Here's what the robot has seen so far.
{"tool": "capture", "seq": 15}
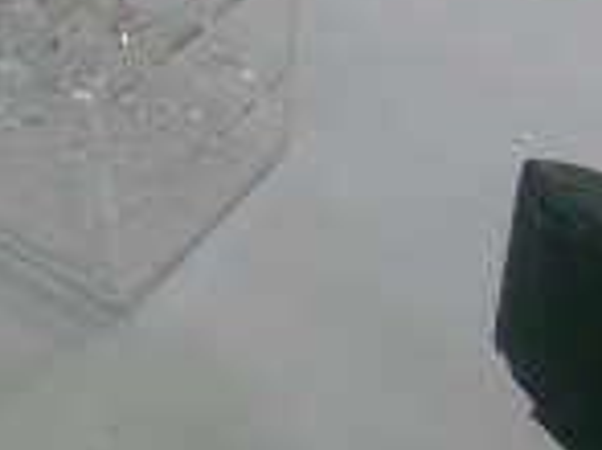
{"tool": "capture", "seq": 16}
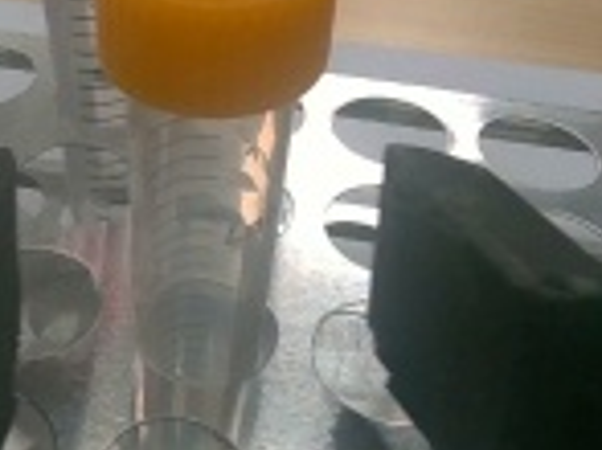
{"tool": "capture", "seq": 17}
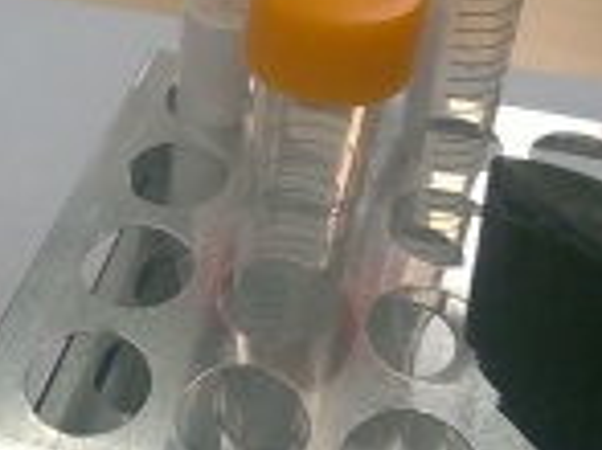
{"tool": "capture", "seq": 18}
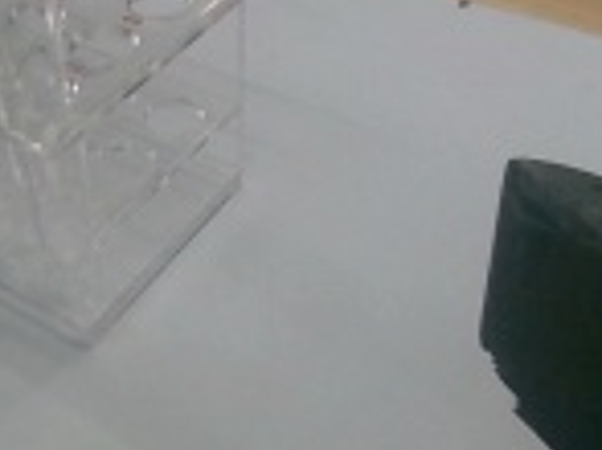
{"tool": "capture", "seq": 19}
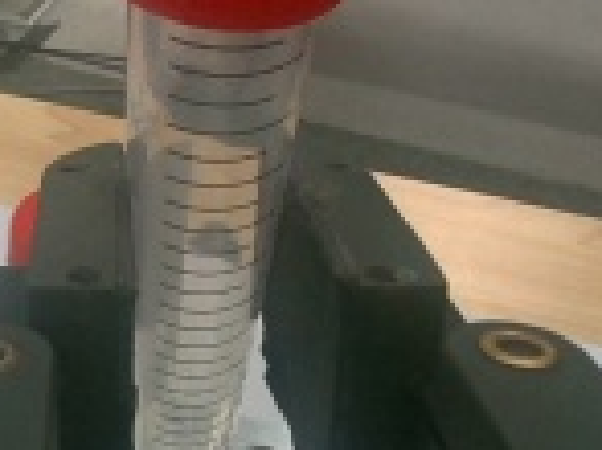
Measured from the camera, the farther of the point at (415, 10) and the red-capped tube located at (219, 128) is the point at (415, 10).
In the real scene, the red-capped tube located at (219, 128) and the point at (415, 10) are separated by 81 inches, point to point.
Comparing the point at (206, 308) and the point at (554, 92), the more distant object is the point at (554, 92).
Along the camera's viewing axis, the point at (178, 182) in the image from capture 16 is 3 inches out.
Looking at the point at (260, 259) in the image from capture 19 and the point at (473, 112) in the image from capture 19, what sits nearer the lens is the point at (260, 259) in the image from capture 19.
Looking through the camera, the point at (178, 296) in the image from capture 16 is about 4 inches away.
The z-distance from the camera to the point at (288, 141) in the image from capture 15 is 11 inches.
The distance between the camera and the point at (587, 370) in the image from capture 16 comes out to 3 inches.
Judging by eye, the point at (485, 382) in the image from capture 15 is 9 inches from the camera.
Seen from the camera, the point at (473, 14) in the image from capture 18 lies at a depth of 14 inches.
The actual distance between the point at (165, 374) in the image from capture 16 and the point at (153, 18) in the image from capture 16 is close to 2 inches.
